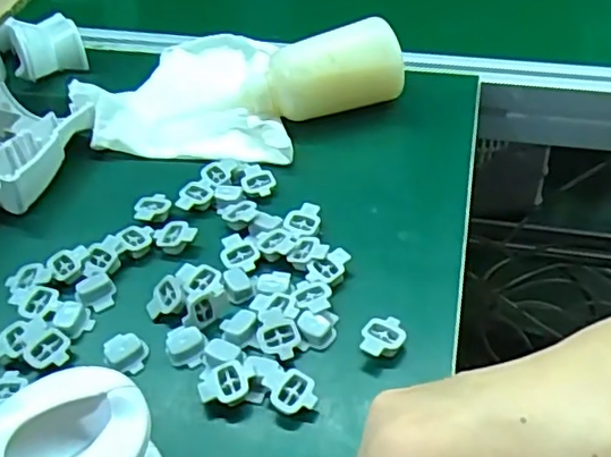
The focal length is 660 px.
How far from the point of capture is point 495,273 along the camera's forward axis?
1.26 meters

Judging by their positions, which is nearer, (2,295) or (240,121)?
(2,295)

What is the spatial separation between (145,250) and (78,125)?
123 millimetres

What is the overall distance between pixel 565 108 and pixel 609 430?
1.378ft

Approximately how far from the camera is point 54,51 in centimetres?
56.6

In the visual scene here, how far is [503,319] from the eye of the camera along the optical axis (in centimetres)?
127.1

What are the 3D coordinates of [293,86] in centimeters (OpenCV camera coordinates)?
(-0.9, -10.1, 47.1)

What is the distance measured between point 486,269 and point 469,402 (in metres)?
1.11

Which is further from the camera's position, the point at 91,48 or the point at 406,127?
the point at 91,48

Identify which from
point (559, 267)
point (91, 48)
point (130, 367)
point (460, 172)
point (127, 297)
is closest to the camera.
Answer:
point (130, 367)

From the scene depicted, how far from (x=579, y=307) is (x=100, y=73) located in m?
1.01

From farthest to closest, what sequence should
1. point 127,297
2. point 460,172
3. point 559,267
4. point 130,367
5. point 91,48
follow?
point 559,267 → point 91,48 → point 460,172 → point 127,297 → point 130,367

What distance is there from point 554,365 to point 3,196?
1.186ft

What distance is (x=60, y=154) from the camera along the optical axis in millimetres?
456

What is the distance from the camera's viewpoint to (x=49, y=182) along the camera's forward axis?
0.46 metres

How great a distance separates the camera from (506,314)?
1.27 metres

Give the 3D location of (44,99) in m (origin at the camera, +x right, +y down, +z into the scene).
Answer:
(-0.207, -0.103, 0.537)

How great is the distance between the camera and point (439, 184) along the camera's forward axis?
1.469 ft

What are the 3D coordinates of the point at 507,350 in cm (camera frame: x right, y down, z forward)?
(39.0, 23.7, 127.5)

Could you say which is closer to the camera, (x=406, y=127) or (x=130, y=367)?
(x=130, y=367)

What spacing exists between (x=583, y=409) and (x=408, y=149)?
0.31m

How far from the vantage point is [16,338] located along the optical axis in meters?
0.36

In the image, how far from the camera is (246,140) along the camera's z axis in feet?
1.60
